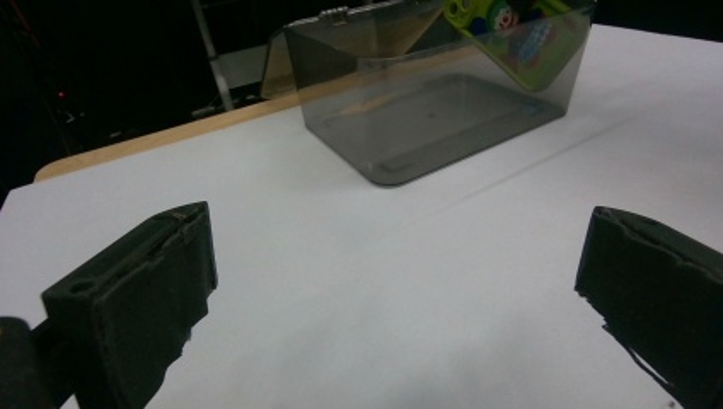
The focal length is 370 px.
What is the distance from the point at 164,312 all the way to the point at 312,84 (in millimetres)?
281

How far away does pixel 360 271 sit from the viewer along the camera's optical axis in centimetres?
22.6

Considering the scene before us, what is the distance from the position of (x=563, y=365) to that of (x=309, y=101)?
286 mm

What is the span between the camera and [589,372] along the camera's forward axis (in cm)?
16.6

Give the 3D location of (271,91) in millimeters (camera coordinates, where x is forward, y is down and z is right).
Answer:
(461, -142, -112)

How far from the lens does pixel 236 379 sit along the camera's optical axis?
179 millimetres

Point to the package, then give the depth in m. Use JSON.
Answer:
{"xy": [520, 43], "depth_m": 0.278}

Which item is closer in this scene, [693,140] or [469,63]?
[469,63]

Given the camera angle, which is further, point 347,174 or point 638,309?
point 347,174

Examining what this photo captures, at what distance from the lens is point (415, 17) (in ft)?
1.363

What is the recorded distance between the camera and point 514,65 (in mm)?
286

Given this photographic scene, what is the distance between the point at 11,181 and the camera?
1.079m

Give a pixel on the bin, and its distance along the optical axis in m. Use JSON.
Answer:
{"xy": [427, 109], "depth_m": 0.265}

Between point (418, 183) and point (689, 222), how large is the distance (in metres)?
0.177

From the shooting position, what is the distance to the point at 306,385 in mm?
173

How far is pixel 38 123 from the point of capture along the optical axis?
1.069 metres

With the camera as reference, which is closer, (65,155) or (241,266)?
(241,266)

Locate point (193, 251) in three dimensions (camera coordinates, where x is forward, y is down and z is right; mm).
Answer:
(77, 10, -35)

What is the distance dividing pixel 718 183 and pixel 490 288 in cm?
19.9
